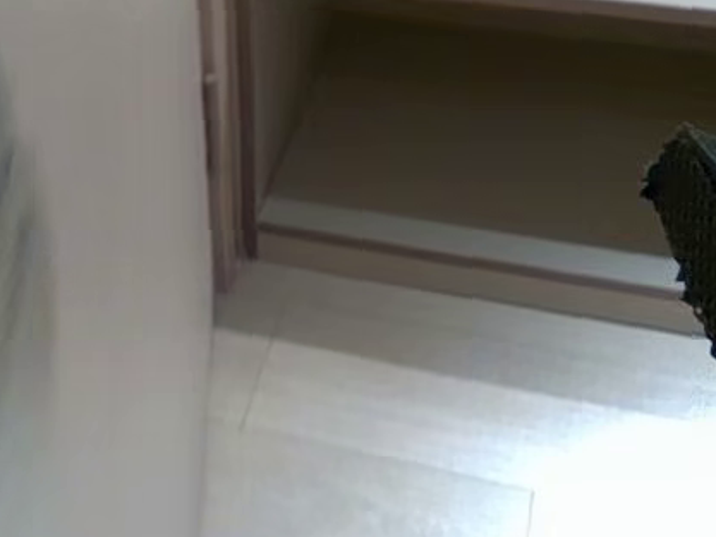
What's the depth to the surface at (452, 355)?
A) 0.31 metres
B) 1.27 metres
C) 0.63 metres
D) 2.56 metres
B
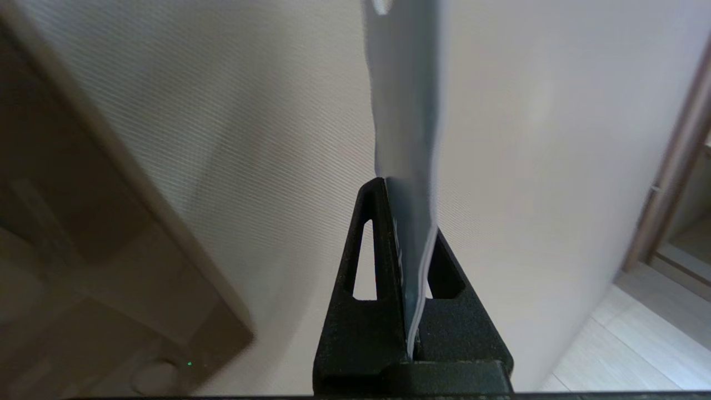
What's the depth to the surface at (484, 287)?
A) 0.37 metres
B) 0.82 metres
A
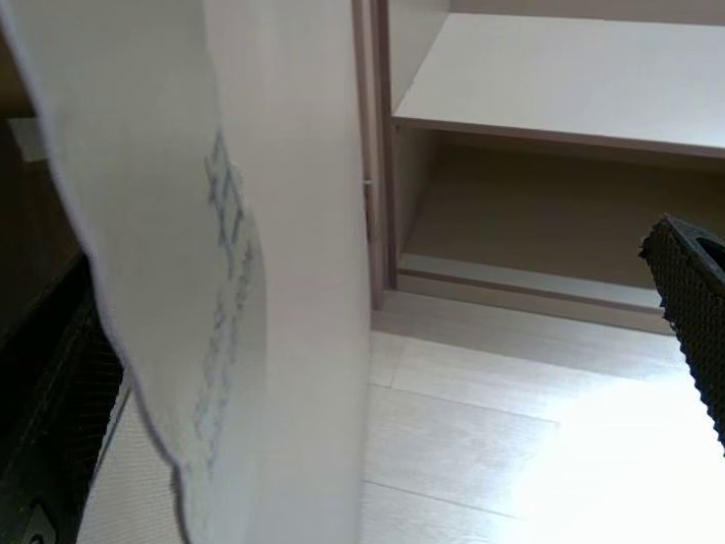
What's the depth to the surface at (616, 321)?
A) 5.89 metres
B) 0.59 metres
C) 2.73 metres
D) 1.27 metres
D
